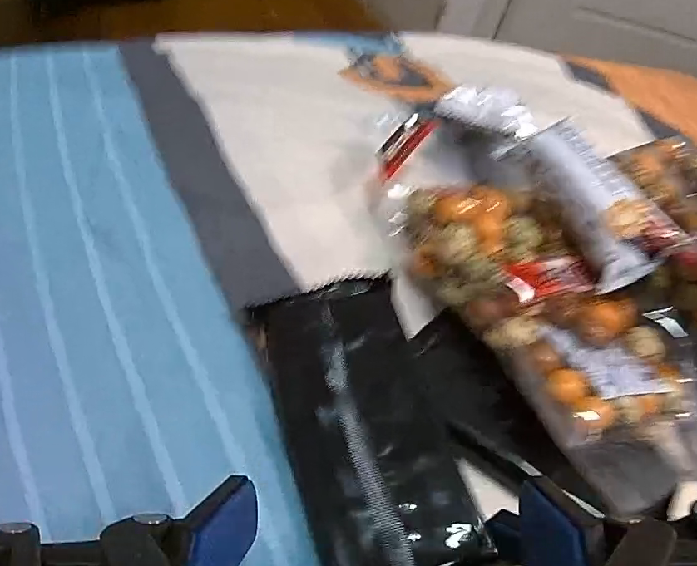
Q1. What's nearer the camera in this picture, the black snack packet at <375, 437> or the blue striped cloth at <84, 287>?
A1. the black snack packet

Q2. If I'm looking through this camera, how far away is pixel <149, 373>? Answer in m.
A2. 0.216 m

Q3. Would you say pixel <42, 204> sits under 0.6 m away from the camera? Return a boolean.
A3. true

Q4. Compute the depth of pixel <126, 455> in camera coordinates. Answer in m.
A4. 0.194 m

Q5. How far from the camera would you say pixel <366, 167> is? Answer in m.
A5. 0.321 m

